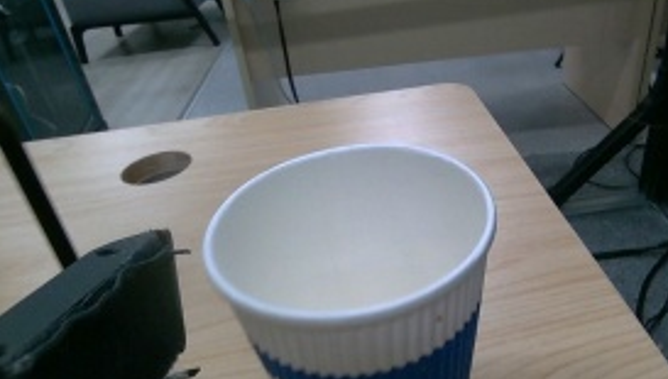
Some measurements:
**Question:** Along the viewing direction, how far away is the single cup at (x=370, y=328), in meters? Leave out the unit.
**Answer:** 0.118

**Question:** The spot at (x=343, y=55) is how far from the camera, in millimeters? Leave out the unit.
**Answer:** 1541

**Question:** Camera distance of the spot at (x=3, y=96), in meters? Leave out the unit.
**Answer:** 1.519

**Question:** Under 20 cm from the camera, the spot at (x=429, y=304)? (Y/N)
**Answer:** Y

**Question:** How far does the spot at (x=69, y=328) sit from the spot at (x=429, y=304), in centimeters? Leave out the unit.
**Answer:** 7.6

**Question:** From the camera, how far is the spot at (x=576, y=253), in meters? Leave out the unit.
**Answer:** 0.252

